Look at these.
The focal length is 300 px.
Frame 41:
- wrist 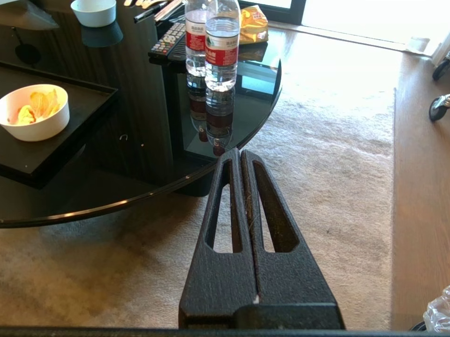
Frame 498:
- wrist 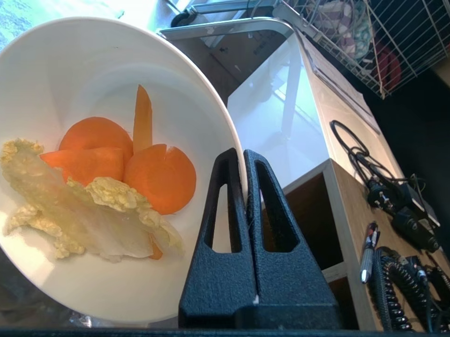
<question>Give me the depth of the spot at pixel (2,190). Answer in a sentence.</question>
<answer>I'd estimate 0.140 m.</answer>
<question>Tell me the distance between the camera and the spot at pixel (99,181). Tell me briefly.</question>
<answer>Roughly 0.142 m.</answer>
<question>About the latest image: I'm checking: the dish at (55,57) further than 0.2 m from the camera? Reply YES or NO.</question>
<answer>NO</answer>
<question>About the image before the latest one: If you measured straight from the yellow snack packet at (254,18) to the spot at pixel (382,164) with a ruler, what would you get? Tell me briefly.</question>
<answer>~0.723 m</answer>
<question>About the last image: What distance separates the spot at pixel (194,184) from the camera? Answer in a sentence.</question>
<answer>I'd estimate 0.156 m.</answer>
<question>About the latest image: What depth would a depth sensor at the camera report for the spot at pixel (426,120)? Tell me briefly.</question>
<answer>Around 0.907 m.</answer>
